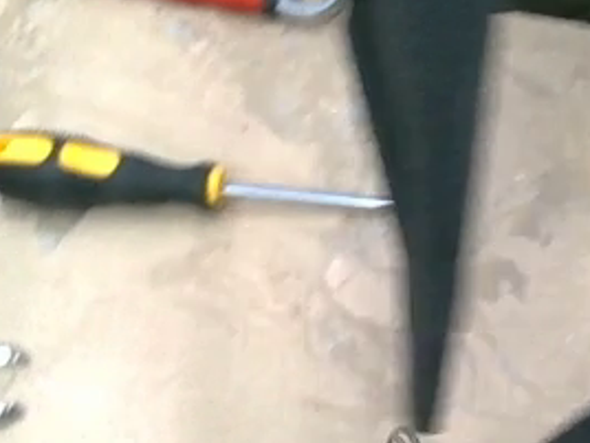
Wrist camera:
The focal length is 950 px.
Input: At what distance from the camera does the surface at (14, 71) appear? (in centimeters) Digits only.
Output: 48.2
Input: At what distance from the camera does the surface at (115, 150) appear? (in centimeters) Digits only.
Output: 41.5
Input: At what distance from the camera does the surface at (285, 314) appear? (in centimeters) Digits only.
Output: 38.6
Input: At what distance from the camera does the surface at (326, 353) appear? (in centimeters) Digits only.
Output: 37.3
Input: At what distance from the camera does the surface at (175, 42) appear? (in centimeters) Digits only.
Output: 47.9
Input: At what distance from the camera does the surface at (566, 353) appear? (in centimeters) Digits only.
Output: 35.6
